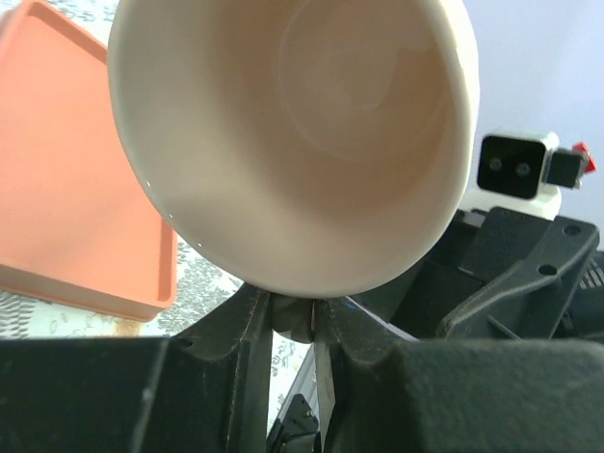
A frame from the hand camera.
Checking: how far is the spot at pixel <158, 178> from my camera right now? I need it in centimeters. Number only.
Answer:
10.4
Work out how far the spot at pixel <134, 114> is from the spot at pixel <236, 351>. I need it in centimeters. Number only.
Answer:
6.8
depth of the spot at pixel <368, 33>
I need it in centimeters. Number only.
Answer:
12.0
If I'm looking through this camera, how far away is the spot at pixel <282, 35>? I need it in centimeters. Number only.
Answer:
12.9
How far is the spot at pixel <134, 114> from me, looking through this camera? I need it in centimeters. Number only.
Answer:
9.7
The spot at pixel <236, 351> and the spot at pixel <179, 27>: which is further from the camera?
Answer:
spot at pixel <179, 27>
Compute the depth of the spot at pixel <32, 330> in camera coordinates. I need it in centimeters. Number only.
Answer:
32.8
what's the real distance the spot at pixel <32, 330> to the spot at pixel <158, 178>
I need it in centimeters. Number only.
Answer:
31.8
